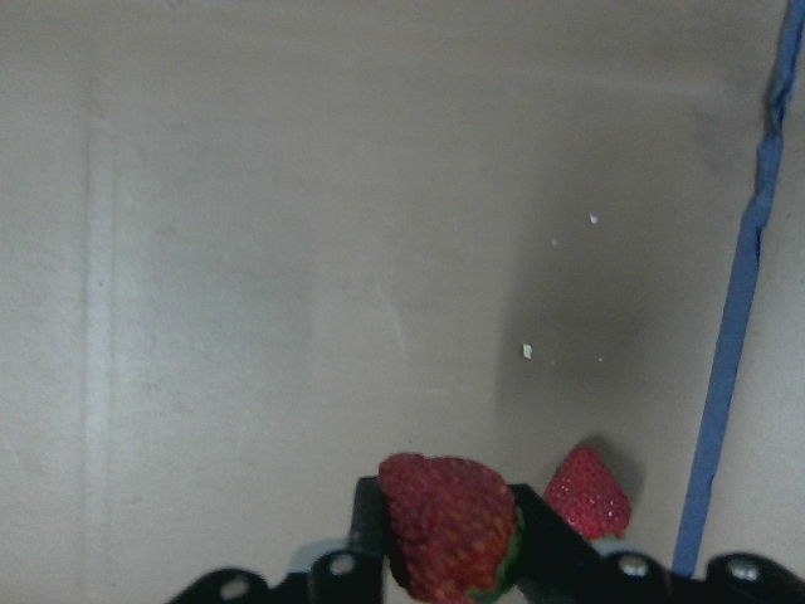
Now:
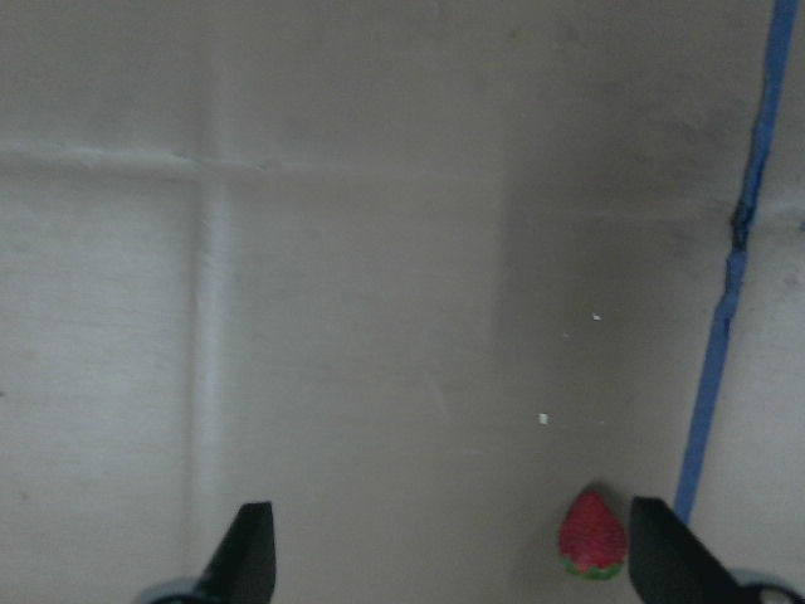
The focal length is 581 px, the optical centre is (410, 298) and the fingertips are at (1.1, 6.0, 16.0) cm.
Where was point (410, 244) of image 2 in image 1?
[359, 114]
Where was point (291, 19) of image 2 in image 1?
out of view
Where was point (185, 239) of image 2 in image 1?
[79, 99]
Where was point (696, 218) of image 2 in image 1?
[719, 91]
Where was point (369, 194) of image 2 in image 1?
[306, 45]
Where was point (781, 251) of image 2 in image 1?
out of view
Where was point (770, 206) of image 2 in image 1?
out of view
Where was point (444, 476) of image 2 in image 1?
[402, 422]
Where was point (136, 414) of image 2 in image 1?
[20, 330]
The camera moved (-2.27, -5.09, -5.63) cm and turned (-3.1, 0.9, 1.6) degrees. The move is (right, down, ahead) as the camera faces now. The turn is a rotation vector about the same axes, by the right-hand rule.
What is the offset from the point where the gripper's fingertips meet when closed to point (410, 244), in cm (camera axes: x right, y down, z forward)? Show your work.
Match in image 1: (359, 114)
Lens distortion: small
Corrected for the turn = (359, 114) rotated by (3.1, -0.9, -1.6) degrees = (343, 80)
Shift in y = 80 - 244 = -164 px
Pixels from centre = 80 - 298 = -218 px
Depth = (focal length * move down - pixels from centre * move ahead) / shift = (581 * (-5.09) - (-218) * (-5.63)) / (-164) = (-2957.29 - 1227.34) / (-164) = -4184.63 / (-164) = 25.5 cm
Right of the camera = (x - centre x) * depth / focal length = (410 - 410) * 25.5 / 581 = 0.0 cm
Down from the camera = (y - centre y) * depth / focal length = (244 - 298) * 25.5 / 581 = -2.4 cm
Offset = (right, down, depth) - fingertips = (0.0, -2.4, 25.5) - (1.1, 6.0, 16.0) = (-1.1, -8.4, 9.5) cm
Between the fingers? no
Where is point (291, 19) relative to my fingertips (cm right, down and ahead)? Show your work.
Match in image 1: out of view, so can't triangulate
Depth by eye: about 23.9 cm
Right of the camera = (x - centre x) * depth / focal length = (291 - 410) * 23.9 / 581 = -4.9 cm
Down from the camera = (y - centre y) * depth / focal length = (19 - 298) * 23.9 / 581 = -11.5 cm
Offset = (right, down, depth) - fingertips = (-4.9, -11.5, 23.9) - (1.1, 6.0, 16.0) = (-6.0, -17.5, 7.9) cm
Between the fingers? no
